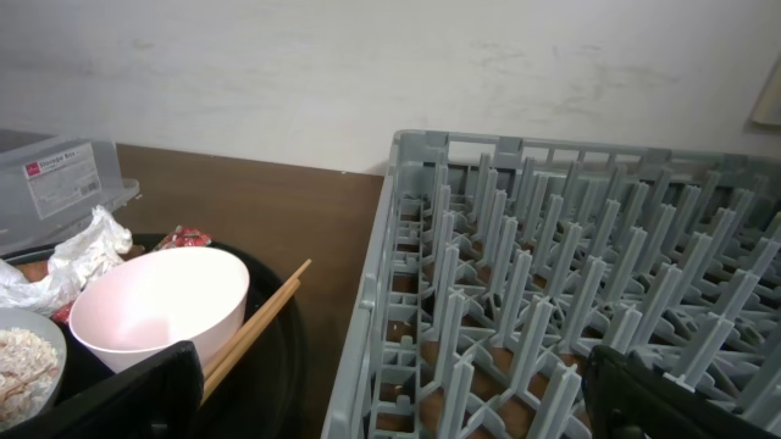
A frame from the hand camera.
How far in front of the tool tip does the bowl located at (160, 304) sit along the gripper's axis, ignoring sideways offset?
Answer:
around 7.9 inches
How far do I need to slide sideways to line up with the bowl?
Answer:
7.6 inches left
